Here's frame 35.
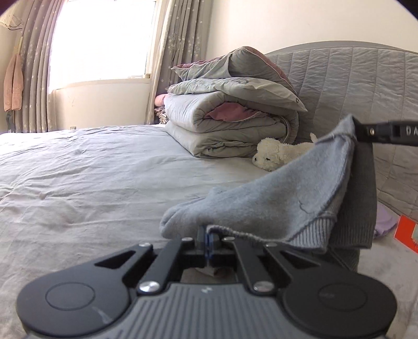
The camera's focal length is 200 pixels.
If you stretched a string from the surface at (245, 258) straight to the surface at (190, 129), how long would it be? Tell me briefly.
About 70.0 cm, straight-line.
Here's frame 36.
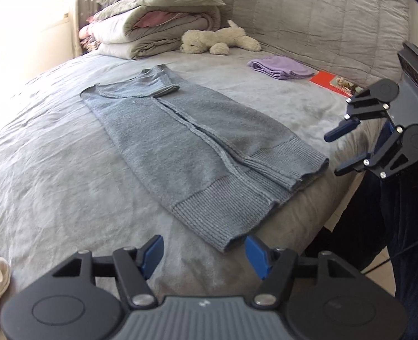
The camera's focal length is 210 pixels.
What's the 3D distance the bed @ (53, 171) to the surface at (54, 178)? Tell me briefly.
Straight line: 1.8 cm.
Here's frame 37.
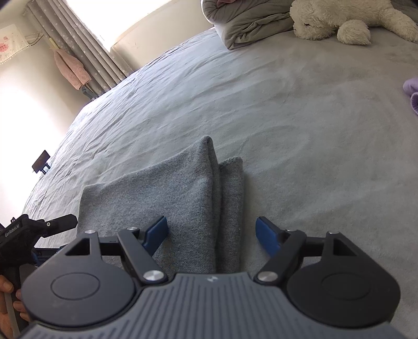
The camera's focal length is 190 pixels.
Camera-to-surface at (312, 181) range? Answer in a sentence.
That's 15.6 cm.
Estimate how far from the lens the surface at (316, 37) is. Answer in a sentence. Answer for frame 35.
It's roughly 75.5 cm from the lens.
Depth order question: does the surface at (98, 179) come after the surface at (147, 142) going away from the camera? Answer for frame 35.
No.
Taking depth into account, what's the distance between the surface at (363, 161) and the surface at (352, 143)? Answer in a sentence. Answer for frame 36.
It's about 15.0 cm.
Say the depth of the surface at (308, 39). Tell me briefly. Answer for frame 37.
Approximately 31.5 cm.
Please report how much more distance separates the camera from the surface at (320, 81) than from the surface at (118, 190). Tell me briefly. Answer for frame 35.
by 32.8 cm
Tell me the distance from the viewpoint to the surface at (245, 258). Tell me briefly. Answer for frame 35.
About 8.4 cm from the camera.
